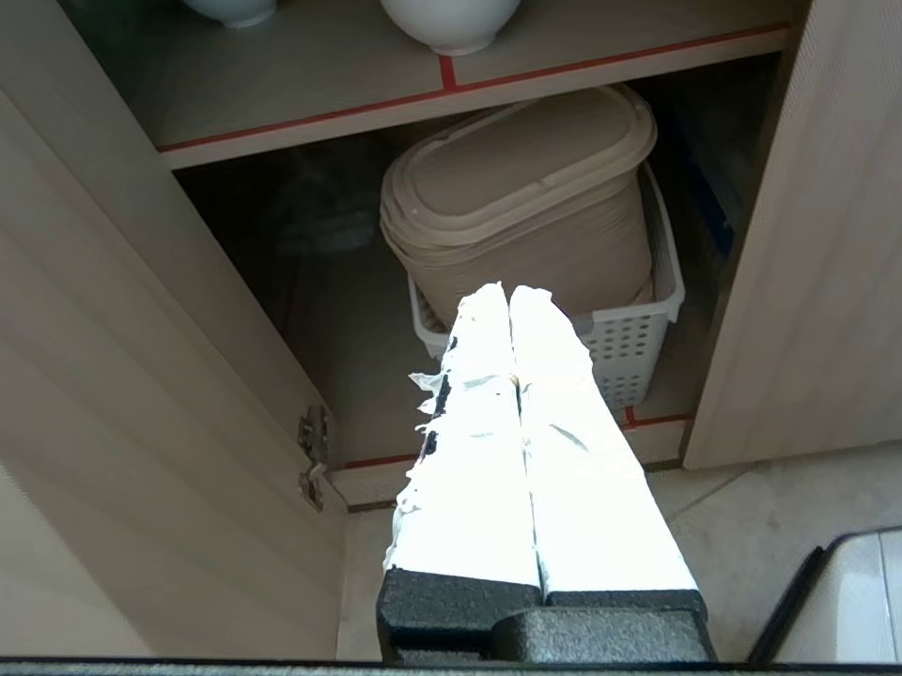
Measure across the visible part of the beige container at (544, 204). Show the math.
Physical span ≈ 23.7 cm
Endpoints: (382, 216), (640, 197)
Apparent span = √((640 − 382)² + (216 − 197)²) = 259 px
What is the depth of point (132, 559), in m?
0.381
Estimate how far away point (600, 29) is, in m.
0.453
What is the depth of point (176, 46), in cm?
54.6
